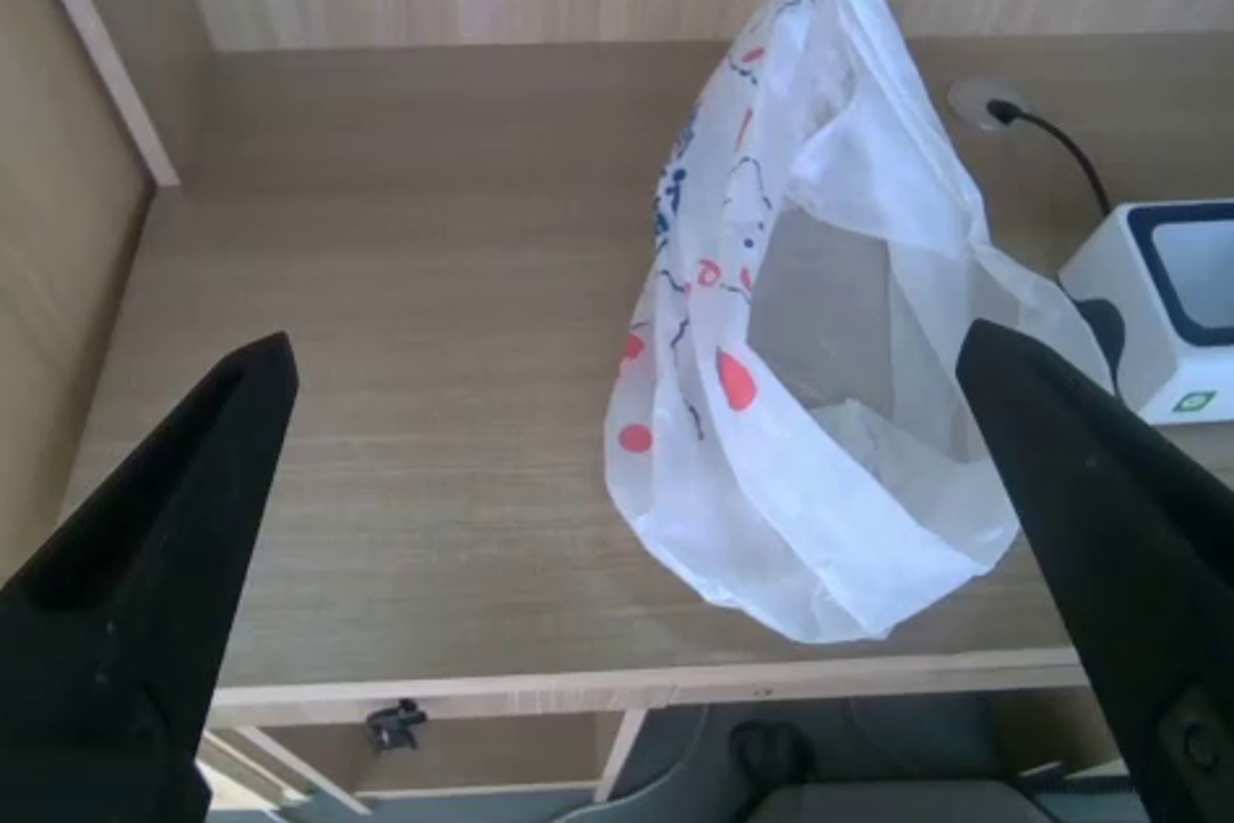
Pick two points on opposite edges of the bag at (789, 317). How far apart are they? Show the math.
Actual span ≈ 24.9 cm
Edges: (679, 139), (957, 586)
Span in pixels = √((957 - 679)² + (586 - 139)²) = 526 px
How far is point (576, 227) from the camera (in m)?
0.520
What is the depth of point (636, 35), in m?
0.614
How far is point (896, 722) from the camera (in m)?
1.007
